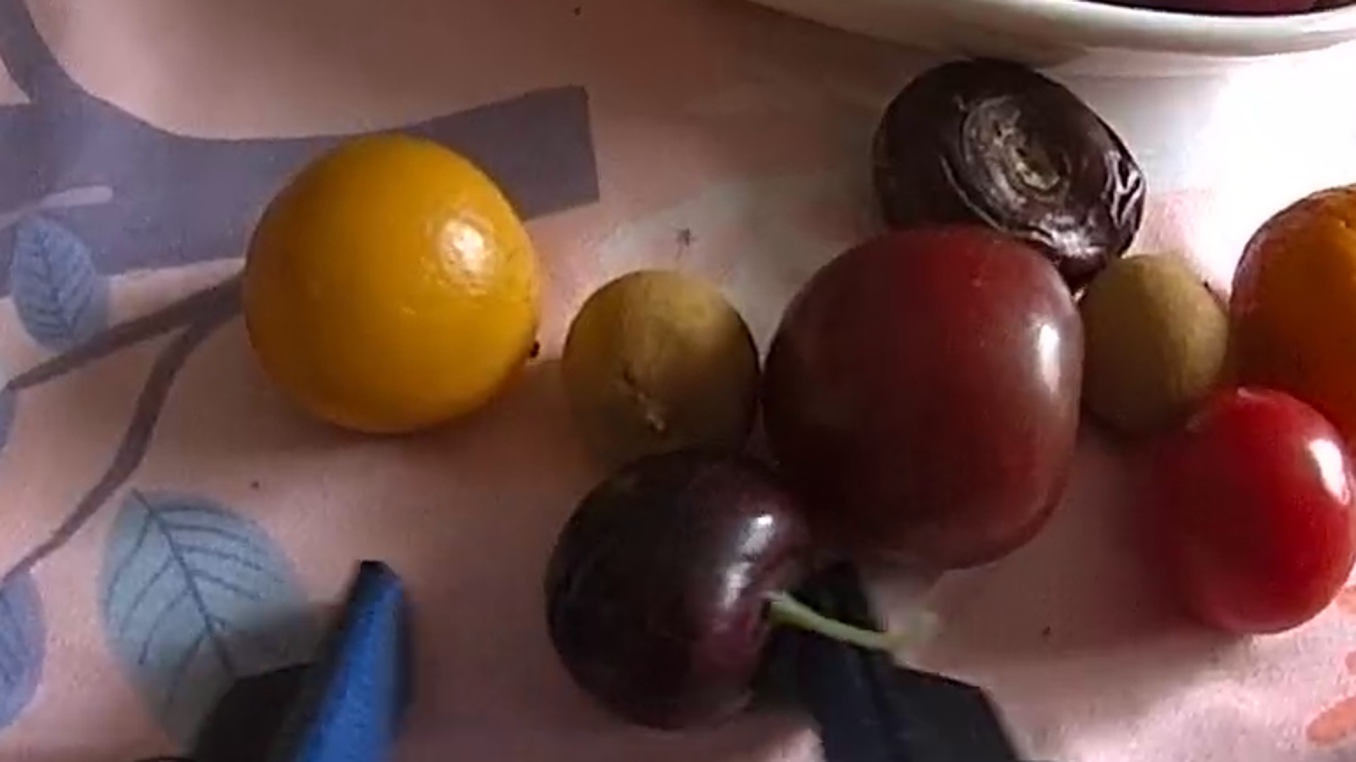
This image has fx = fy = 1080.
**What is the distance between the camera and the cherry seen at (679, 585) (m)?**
0.107 metres from the camera.

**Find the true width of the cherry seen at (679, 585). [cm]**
That'd be about 2.5 centimetres.

